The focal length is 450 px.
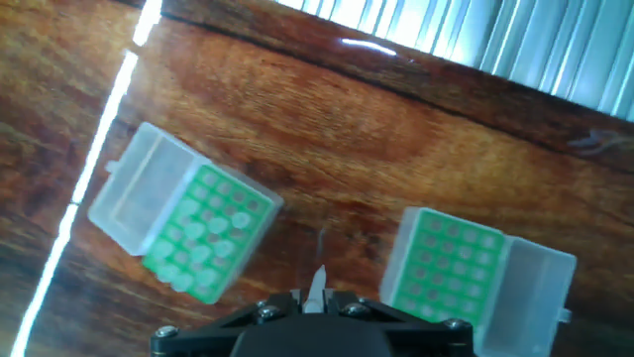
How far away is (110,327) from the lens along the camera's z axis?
59.5 cm

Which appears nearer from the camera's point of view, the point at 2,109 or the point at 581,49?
the point at 581,49

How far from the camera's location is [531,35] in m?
0.573

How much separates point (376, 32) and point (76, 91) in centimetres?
40.9

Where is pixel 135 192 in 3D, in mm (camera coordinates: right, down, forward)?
(-220, 22, 534)

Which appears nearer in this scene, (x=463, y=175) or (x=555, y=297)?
(x=555, y=297)

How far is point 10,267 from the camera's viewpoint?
605 millimetres

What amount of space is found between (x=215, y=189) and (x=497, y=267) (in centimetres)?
29.2

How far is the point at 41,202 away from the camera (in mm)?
605

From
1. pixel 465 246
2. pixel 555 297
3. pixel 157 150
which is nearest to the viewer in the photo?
pixel 465 246

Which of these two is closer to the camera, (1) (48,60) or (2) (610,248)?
(2) (610,248)

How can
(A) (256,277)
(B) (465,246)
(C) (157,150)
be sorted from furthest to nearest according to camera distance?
(A) (256,277)
(C) (157,150)
(B) (465,246)

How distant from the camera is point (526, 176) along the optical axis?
1.866ft

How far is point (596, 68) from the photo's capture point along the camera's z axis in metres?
0.568

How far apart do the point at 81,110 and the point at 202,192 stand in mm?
270

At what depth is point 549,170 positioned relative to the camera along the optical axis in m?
0.567

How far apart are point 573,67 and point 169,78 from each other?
52.2cm

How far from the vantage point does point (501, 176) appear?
0.571 meters

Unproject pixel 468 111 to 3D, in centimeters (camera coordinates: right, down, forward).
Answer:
(19.0, -8.1, 57.5)

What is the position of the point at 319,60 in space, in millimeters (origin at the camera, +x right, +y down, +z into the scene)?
(0, -149, 587)

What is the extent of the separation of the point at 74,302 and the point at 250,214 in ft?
1.049

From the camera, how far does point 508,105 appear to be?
572mm

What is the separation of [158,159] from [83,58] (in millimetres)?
196
